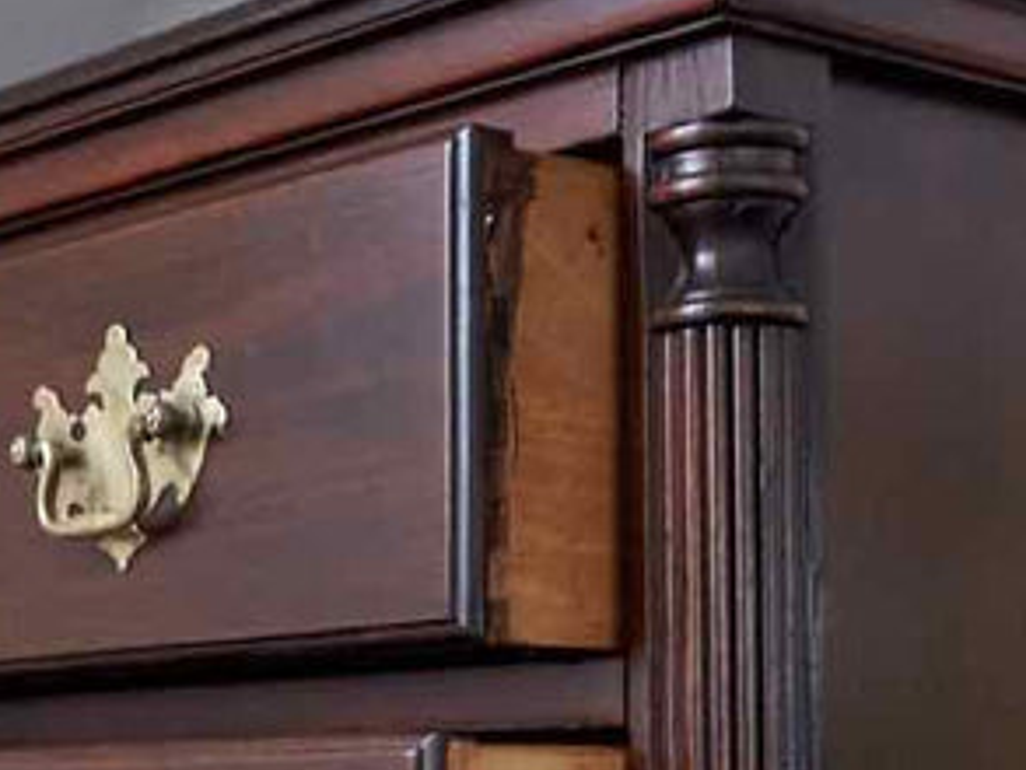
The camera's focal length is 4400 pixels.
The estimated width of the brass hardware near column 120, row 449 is 0.08 metres.
